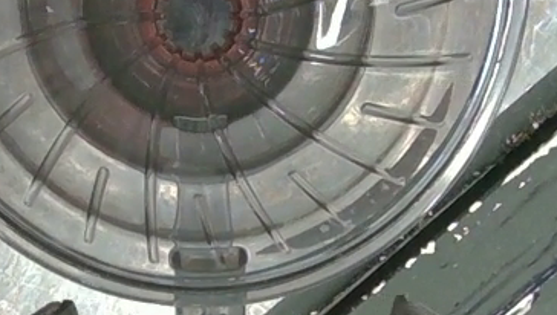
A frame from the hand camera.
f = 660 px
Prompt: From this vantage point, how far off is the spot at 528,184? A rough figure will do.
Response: 35 centimetres.

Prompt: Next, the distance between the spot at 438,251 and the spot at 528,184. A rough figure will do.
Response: 6 centimetres.

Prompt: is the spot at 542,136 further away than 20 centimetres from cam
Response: Yes.

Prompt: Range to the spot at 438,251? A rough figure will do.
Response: 35 centimetres.

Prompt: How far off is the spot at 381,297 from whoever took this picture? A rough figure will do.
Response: 35 centimetres.

